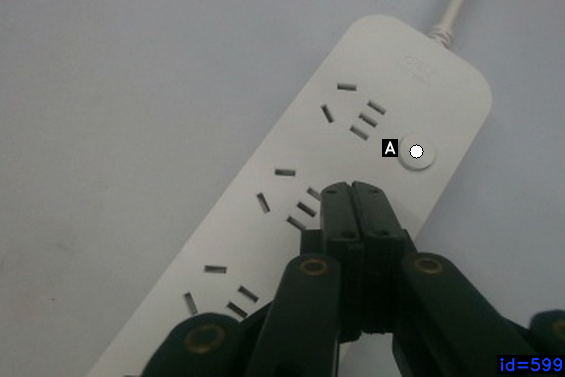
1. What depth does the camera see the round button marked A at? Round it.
13 cm.
